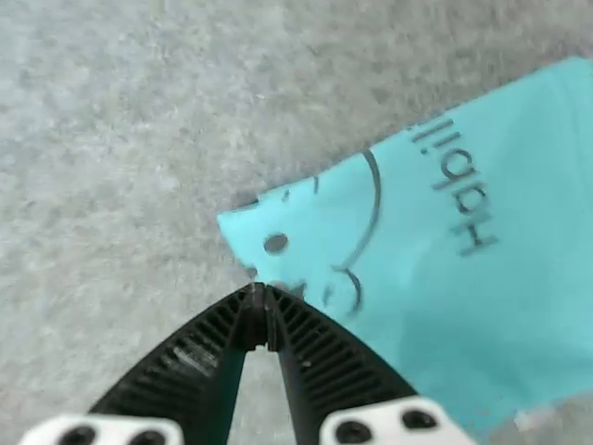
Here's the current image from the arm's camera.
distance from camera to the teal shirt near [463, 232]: 7.3 in
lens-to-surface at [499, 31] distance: 7.2 in
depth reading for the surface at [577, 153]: 7.0 in
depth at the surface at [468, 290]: 7.0 in
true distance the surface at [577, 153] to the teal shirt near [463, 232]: 2.2 in
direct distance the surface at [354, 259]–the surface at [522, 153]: 3.3 in
